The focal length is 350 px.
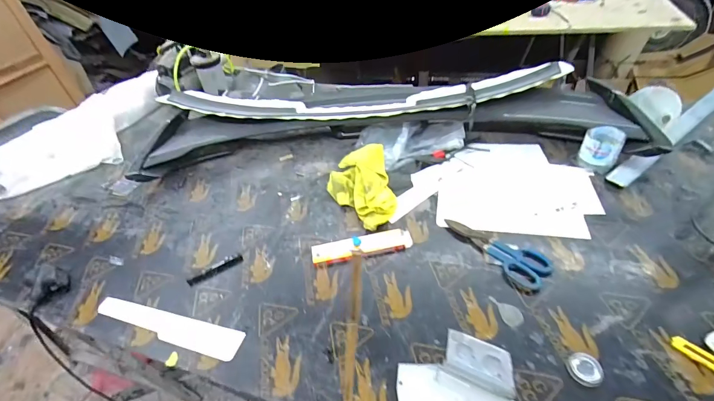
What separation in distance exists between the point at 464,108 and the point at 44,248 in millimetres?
1243

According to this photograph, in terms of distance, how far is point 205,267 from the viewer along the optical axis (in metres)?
0.837

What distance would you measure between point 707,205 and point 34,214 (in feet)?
5.801

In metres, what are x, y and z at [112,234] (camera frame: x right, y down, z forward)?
(-0.679, 0.095, 0.963)

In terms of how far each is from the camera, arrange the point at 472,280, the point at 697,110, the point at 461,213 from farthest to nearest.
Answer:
the point at 697,110
the point at 461,213
the point at 472,280

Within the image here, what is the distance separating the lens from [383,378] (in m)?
0.628

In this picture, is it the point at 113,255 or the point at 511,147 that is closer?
the point at 113,255

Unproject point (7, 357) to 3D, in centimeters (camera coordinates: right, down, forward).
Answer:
(-166.8, 75.1, 165.9)

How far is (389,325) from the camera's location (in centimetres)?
70.1

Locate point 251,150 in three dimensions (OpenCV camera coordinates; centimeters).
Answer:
(-36.0, -17.0, 118.7)

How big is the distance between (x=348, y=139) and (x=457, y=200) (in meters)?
0.445

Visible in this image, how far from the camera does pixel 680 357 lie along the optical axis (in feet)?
1.959

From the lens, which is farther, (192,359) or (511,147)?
(511,147)

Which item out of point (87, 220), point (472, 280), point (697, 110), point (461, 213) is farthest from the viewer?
point (697, 110)

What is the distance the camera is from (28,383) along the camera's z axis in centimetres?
154.5

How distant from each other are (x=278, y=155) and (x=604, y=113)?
40.40 inches

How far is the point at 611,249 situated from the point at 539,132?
43.7cm

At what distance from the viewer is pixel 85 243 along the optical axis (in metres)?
0.944

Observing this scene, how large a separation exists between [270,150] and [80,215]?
0.585 metres

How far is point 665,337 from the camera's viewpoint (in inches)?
24.54

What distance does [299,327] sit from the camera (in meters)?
0.718

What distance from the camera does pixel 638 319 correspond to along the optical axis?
25.74 inches

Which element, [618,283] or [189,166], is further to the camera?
[189,166]
